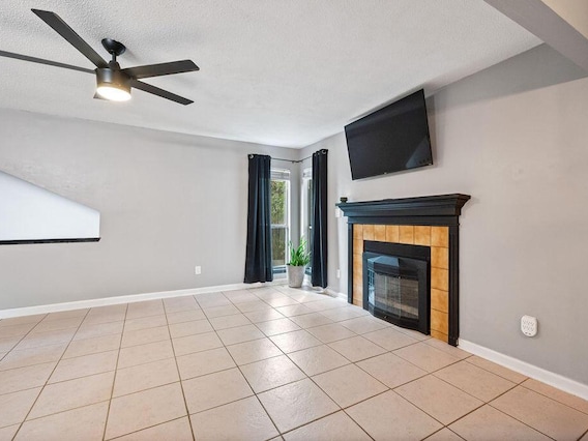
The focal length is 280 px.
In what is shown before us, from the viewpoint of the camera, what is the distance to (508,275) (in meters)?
2.18

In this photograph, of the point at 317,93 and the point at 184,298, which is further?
the point at 184,298

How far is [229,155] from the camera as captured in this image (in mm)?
4775

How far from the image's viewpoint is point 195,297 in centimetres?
435

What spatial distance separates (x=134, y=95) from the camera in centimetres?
310

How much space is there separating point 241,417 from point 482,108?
2.95m

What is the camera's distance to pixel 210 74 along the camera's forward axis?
258 centimetres

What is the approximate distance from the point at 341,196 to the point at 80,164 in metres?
3.55

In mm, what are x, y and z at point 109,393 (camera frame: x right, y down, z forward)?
(-1235, 1167, 1984)

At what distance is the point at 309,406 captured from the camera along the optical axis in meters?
1.78

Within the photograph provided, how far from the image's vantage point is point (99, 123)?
3.98 m

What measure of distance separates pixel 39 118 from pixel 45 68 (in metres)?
1.51

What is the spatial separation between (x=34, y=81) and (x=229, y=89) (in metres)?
1.79

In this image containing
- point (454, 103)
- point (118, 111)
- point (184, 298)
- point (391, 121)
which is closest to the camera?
point (454, 103)

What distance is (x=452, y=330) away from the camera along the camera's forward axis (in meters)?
2.53

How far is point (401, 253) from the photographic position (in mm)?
3119

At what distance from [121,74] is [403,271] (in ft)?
10.0

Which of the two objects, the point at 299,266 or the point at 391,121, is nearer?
the point at 391,121

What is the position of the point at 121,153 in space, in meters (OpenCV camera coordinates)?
(-2.39, -0.93, 4.11)

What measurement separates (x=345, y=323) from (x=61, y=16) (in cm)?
345

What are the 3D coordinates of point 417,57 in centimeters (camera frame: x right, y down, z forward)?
(98, -129, 220)

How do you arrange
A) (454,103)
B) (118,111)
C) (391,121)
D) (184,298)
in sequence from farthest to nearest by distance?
(184,298) → (118,111) → (391,121) → (454,103)

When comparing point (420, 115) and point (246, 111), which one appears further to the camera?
point (246, 111)
